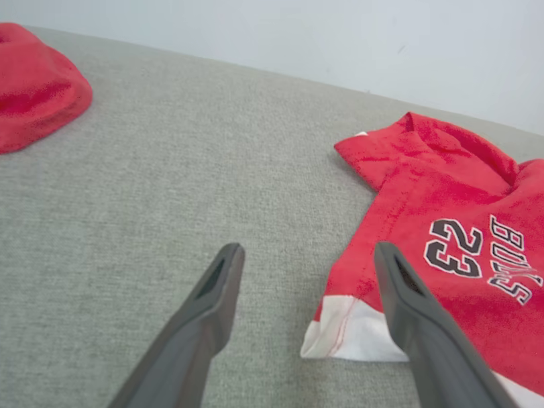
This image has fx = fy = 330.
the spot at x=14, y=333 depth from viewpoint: 118 mm
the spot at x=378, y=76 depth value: 616 mm
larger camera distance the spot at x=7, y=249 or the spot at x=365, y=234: the spot at x=365, y=234
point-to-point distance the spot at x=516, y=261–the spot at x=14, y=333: 227 mm
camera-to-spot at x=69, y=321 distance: 123 mm
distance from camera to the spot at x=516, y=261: 169 mm
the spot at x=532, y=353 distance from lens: 136 mm
